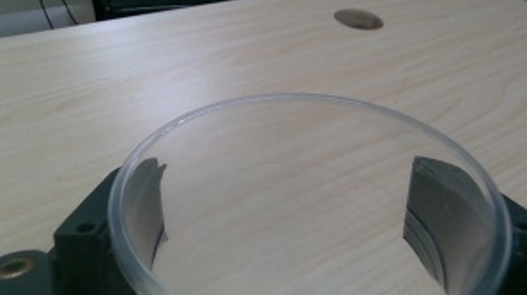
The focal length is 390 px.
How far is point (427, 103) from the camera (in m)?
0.277
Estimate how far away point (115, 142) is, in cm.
21.9
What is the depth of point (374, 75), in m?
0.300
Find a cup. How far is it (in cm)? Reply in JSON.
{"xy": [267, 255], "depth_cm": 17.3}
